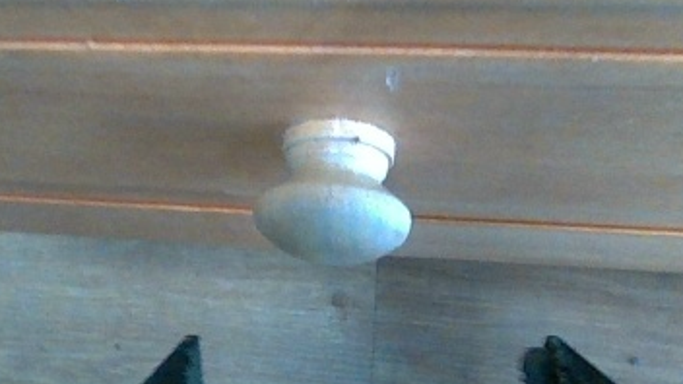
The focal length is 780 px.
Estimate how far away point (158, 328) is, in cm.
45.6
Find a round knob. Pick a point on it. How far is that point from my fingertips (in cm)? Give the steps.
Where the fingertips would meet: at (355, 355), depth ≈ 10.0 cm
Round knob: at (334, 216), depth ≈ 9.7 cm
Ahead = object depth - fingertip depth = 9.7 - 10.0 = -0.3 cm
Right of the fingertips ≈ -0.3 cm
Down from the fingertips ≈ -1.8 cm
Total distance = √(ahead² + right² + down²) = √((-0.3)² + (-0.3)² + (-1.8)²) = 1.8 cm
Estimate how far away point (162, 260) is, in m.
0.471
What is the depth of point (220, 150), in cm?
12.8
